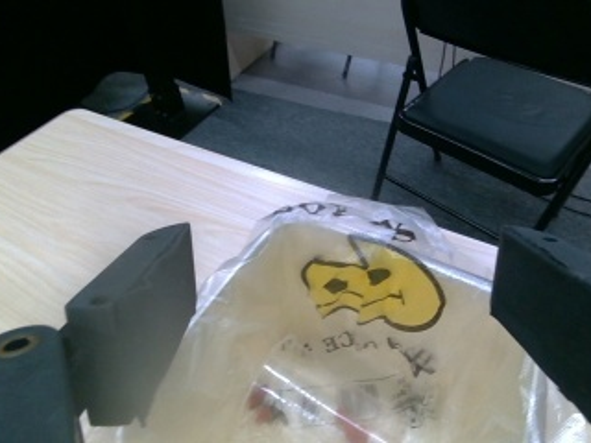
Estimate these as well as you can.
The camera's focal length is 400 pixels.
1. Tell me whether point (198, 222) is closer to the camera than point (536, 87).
Yes
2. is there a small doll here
No
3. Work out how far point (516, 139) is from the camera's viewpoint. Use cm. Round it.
Looking through the camera, point (516, 139) is about 88 cm away.
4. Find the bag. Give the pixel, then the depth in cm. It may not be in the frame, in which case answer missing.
(361, 305), 25 cm
